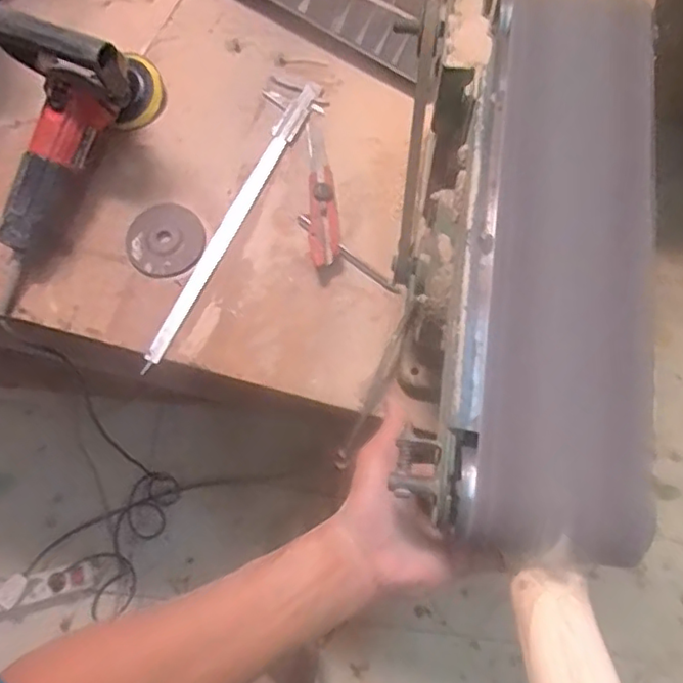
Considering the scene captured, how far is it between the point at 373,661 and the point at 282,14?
3.769 feet

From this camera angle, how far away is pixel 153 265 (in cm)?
69.7

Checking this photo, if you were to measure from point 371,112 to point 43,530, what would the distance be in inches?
43.87

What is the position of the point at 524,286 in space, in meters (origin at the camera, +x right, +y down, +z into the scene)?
(0.117, -0.035, 0.400)

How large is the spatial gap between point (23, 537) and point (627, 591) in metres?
1.252

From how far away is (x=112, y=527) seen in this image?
4.177 feet

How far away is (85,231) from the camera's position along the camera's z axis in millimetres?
712

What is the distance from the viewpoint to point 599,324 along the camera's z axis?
38.7 cm

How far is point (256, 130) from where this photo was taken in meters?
0.740

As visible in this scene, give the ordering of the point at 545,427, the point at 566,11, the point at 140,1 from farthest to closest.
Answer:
the point at 140,1, the point at 566,11, the point at 545,427

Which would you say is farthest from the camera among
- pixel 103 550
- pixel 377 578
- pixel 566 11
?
pixel 103 550

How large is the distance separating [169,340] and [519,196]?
16.29 inches

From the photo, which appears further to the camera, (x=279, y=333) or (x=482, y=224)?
(x=279, y=333)

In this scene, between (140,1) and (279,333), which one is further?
(140,1)

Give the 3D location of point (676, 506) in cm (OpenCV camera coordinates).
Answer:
(69.3, 34.2, 128.6)

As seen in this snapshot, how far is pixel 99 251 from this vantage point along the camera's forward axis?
69.1cm

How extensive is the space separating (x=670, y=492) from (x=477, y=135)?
110.3 cm

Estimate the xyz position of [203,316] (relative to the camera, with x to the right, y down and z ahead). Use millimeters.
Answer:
(-151, -27, 681)

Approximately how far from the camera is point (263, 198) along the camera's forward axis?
2.349 feet

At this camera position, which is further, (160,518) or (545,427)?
(160,518)

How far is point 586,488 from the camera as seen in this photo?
13.82 inches

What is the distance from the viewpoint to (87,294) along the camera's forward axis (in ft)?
2.268

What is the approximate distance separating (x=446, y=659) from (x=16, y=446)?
98.8 centimetres
